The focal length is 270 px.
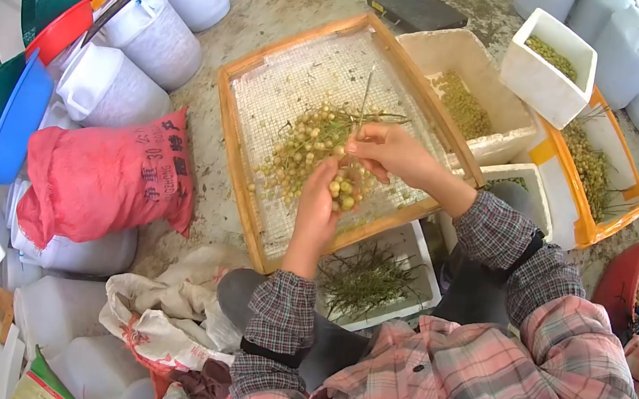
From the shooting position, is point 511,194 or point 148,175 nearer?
point 511,194

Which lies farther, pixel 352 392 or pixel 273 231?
pixel 273 231

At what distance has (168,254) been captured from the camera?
40.63 inches

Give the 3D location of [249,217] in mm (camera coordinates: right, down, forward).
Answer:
(-137, 34, 513)

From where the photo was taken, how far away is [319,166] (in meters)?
0.401

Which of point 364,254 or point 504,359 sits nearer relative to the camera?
point 504,359

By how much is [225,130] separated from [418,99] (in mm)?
451

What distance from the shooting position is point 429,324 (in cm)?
40.6

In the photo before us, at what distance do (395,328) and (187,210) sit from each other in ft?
2.901

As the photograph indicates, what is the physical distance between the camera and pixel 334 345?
16.87 inches

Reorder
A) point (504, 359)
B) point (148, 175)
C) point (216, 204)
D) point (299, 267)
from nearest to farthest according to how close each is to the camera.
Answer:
1. point (504, 359)
2. point (299, 267)
3. point (148, 175)
4. point (216, 204)

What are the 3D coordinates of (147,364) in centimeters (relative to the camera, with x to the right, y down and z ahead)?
(-40.8, 37.5, 44.0)

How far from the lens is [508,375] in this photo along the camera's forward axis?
0.152m

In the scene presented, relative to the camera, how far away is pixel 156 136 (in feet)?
2.797

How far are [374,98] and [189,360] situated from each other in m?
0.741

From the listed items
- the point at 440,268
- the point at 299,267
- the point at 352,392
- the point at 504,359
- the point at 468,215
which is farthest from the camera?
the point at 440,268

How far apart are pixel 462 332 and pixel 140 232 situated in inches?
53.01

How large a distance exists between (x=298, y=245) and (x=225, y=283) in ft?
0.561

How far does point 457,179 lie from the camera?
12.50 inches

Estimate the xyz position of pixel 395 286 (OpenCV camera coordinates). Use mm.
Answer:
(218, 250, 727)

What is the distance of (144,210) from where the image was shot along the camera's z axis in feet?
2.755

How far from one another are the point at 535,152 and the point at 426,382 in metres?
0.818

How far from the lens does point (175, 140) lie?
91.7 cm
